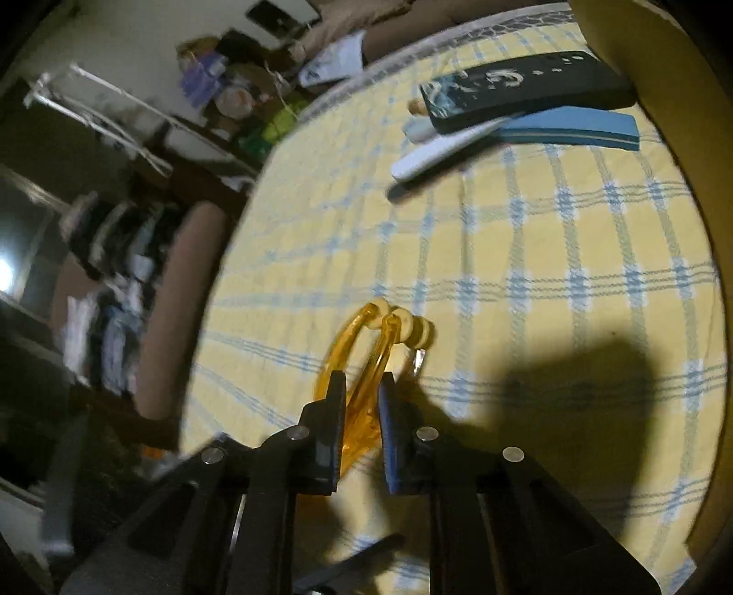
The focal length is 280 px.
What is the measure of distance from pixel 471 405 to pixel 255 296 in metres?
0.234

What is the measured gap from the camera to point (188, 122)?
882 millimetres

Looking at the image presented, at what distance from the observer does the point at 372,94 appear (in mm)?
294

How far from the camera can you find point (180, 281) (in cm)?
69.2

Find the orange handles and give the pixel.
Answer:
[367,366]

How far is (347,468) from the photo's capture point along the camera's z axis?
0.135 m

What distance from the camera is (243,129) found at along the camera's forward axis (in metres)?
1.348

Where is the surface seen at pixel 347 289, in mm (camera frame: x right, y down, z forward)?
(-8, -10, 188)

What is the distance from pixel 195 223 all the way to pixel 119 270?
34.6 centimetres

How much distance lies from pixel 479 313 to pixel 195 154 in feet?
5.608

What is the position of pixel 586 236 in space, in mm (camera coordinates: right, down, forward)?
(106, -32, 98)

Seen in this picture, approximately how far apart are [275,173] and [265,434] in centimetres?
37.4

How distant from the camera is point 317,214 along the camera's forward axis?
0.253 meters

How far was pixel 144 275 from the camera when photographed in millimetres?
693

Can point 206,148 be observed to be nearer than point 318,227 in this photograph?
No

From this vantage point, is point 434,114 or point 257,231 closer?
point 434,114

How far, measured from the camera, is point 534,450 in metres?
0.086
